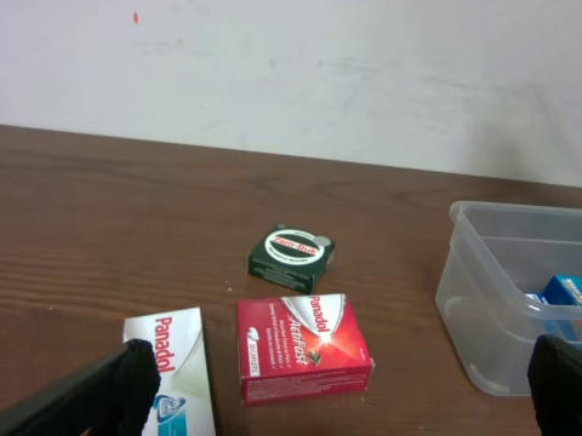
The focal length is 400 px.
To fit around the green box at x=289, y=259, the fingers should spread 0.068 metres.
The red box at x=304, y=359 is roughly 0.085 metres across.
A string stretched from the green box at x=289, y=259 to the red box at x=304, y=359 would measure 0.113 metres.
